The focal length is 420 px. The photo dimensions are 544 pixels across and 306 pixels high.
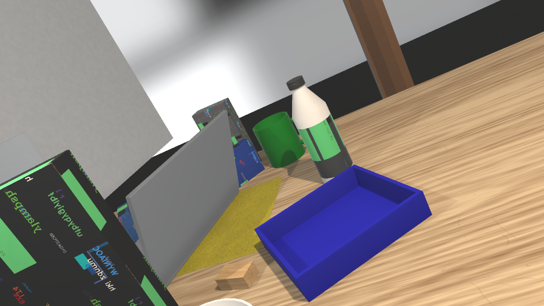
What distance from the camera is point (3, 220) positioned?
1.664 feet

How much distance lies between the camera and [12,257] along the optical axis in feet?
1.72

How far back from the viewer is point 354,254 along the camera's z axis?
0.51 m

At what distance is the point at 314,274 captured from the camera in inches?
19.63

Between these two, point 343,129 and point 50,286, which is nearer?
point 50,286

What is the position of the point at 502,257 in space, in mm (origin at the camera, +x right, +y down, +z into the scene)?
(237, 107, 429)

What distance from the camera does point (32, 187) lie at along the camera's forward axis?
49.8 centimetres

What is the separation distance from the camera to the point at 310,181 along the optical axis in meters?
0.80

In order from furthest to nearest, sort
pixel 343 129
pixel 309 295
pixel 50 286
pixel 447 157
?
pixel 343 129 → pixel 447 157 → pixel 50 286 → pixel 309 295

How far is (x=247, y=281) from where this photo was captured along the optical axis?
0.58 metres

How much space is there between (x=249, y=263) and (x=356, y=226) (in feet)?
0.53

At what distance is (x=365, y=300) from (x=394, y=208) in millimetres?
122

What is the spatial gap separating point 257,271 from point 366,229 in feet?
0.60

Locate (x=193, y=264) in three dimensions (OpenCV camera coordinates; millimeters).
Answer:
(-136, 193, 723)

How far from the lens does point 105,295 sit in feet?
1.81

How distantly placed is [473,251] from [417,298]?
0.08 m

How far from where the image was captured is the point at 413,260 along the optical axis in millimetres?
484

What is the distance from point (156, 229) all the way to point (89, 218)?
0.494 feet

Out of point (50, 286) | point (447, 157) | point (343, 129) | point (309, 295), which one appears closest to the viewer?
point (309, 295)

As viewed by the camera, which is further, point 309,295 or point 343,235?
point 343,235

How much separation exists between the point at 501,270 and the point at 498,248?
3.4 centimetres

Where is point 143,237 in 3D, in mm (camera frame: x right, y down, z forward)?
(-192, 127, 625)
